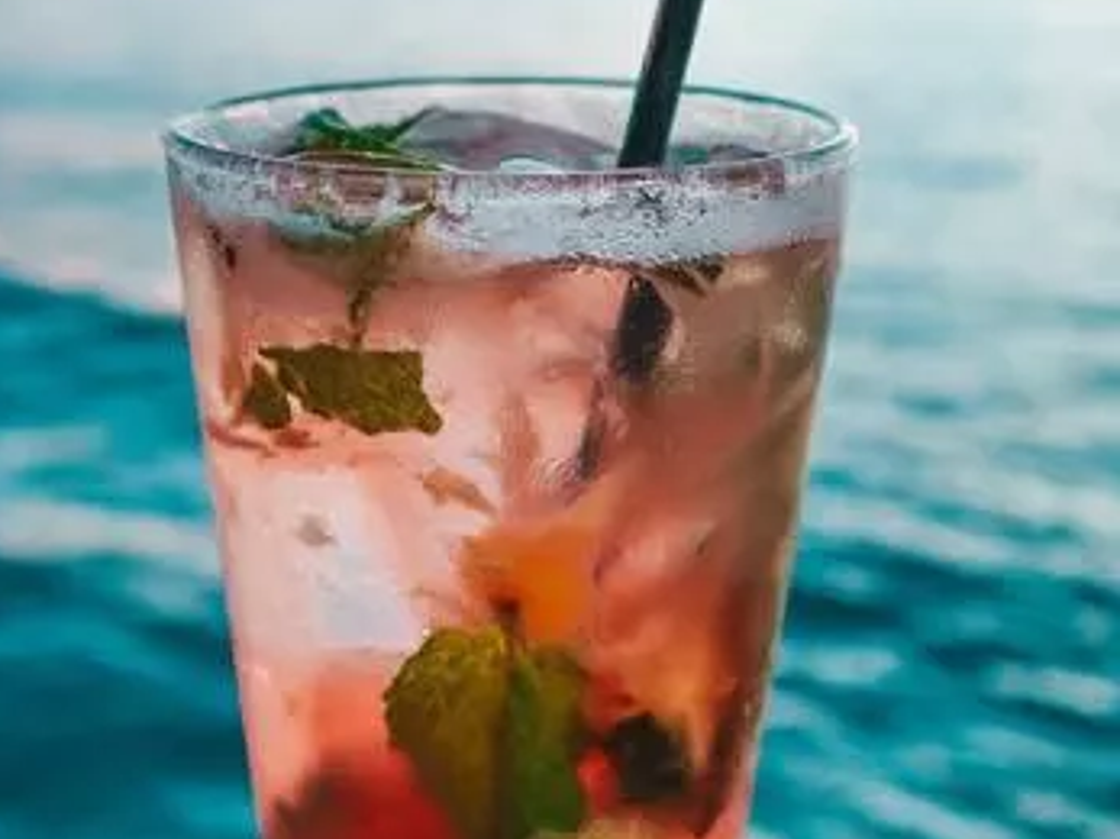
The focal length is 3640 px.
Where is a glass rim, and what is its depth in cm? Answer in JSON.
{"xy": [511, 182], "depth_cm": 45.8}
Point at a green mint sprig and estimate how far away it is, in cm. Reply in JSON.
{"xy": [492, 737], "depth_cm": 47.0}
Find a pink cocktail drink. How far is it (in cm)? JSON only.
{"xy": [508, 598], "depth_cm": 47.2}
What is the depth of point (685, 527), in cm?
48.5
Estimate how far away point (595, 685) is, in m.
0.474
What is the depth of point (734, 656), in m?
0.496
